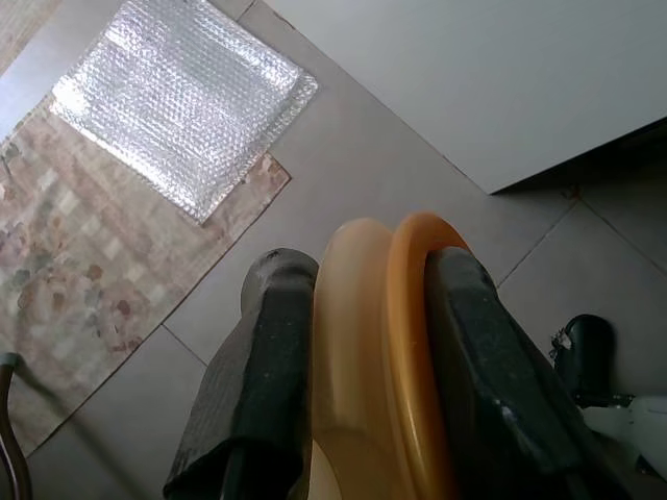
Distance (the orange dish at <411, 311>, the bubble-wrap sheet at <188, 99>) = 27.2 in
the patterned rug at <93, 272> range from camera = 27.3 in
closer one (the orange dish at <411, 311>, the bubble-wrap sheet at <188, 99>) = the orange dish
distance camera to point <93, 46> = 26.8 in
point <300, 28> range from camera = 25.6 in
